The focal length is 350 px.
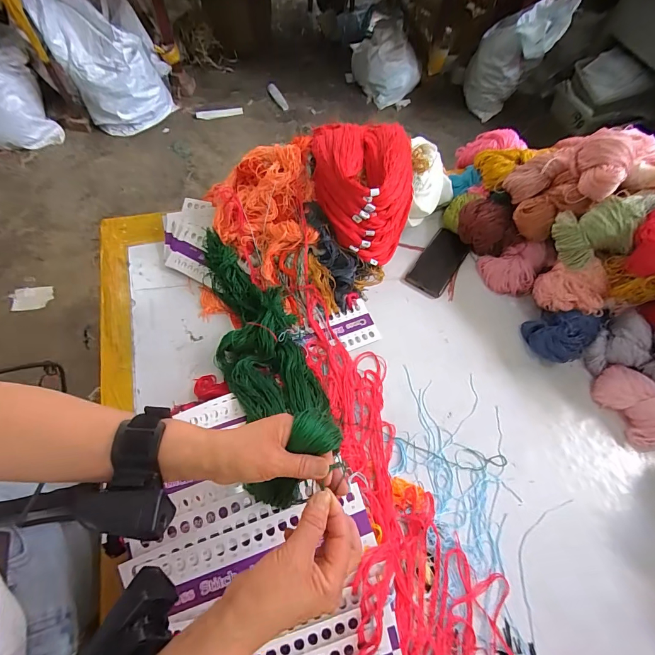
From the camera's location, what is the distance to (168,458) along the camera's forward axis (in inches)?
11.35

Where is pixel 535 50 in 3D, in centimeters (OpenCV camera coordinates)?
(105.2, -140.6, 178.9)

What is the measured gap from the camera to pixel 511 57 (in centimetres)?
184.8

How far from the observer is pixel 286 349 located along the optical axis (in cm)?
56.6

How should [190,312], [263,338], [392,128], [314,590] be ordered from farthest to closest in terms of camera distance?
1. [392,128]
2. [190,312]
3. [263,338]
4. [314,590]

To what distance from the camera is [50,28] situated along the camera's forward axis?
152.8cm

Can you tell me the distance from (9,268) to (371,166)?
1604mm

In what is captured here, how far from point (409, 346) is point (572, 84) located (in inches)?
97.84

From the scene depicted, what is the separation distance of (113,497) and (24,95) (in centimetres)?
219.2

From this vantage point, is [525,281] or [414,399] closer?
[414,399]

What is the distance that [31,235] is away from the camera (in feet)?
4.817

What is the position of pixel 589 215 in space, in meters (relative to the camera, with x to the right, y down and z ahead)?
(0.422, -0.181, 0.569)

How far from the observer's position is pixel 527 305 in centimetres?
67.6

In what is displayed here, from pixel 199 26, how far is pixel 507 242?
90.87 inches

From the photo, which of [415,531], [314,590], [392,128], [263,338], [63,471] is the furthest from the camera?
[392,128]

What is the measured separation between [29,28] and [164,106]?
0.552 m

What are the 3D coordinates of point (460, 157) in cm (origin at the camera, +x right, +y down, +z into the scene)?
(33.2, -42.5, 88.5)

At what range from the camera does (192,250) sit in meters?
0.654

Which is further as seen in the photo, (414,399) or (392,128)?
(392,128)

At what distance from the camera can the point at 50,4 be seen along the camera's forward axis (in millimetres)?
1466

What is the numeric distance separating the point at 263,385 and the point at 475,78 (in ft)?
7.723

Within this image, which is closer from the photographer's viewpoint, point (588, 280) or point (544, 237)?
point (588, 280)

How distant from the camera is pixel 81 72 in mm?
1650
